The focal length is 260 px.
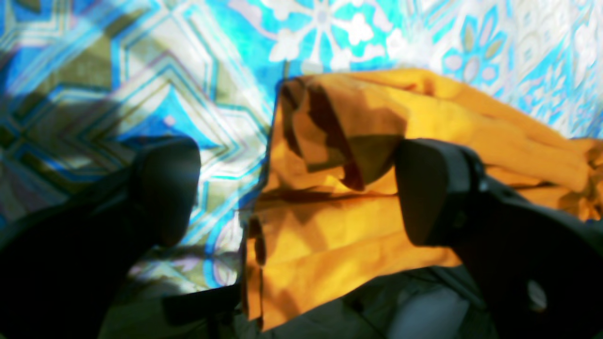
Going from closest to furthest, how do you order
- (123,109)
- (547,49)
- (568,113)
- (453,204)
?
(453,204) → (123,109) → (547,49) → (568,113)

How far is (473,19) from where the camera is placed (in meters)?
0.147

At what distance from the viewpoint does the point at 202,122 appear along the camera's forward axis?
10.4cm

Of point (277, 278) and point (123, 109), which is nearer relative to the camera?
point (123, 109)

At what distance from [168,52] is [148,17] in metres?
0.011

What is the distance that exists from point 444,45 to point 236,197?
142 mm

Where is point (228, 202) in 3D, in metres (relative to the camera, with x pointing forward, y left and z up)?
(0.124, 0.038, -0.015)

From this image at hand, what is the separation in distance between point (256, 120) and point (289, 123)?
0.061ft

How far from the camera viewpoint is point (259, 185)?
0.370 feet

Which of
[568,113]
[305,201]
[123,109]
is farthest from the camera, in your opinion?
[568,113]

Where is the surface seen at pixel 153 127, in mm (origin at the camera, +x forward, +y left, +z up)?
(98, 59, 17)

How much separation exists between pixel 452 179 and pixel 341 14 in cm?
8.6

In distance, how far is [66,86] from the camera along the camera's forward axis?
0.269ft

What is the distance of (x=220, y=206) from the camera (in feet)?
0.405

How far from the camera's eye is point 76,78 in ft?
0.270

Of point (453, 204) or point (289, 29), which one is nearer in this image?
point (453, 204)

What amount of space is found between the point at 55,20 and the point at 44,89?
0.070ft

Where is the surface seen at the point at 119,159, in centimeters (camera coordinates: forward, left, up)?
(9.7, 7.2, 0.5)

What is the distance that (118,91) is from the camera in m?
0.088

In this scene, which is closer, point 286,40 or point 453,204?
point 453,204

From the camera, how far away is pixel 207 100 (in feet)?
0.333

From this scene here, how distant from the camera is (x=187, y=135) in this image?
0.341 feet

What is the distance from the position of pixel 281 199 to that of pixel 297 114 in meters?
0.039
